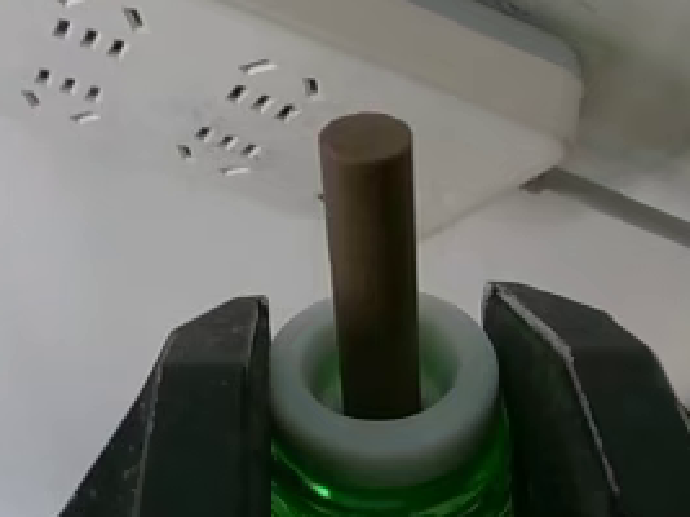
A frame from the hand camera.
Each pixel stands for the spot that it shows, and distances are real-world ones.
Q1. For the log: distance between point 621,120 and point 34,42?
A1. 14.9 centimeters

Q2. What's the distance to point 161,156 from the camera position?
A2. 25.8 centimeters

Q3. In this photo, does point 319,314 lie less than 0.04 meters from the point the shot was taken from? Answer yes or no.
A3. No

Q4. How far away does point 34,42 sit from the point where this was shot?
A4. 21.8 centimeters

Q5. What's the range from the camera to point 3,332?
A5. 48.2 centimeters

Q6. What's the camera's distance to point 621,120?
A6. 26.5 centimeters

